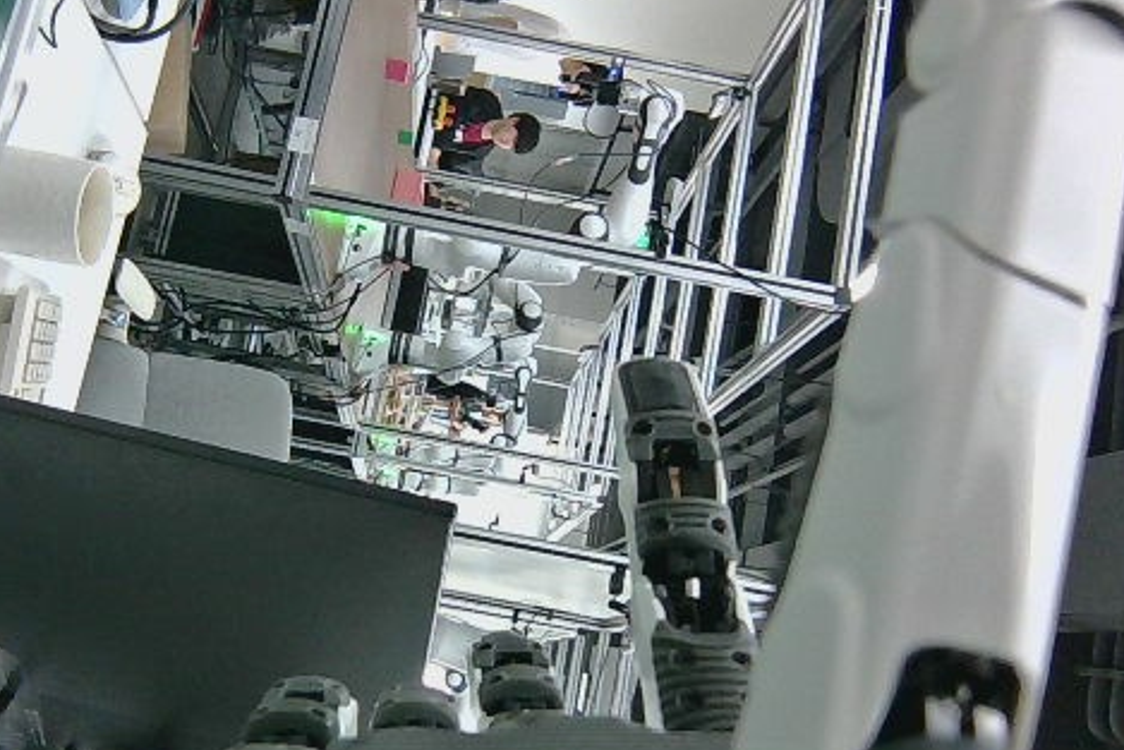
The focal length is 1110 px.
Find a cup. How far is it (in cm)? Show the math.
Position in the image: (49, 202)
Opposite edges: (38, 258), (58, 157)
Size in the image = sqrt((58 - 38)**2 + (258 - 157)**2) = 103 px
Physical size ~ 8.0 cm
Depth = focal length * physical size / size in the image = 1110 * 8.0 / 103 = 86.2 cm
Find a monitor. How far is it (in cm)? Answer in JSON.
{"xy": [156, 573], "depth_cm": 56.4}
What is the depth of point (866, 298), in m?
0.099
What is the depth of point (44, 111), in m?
0.965
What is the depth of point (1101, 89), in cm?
9.2
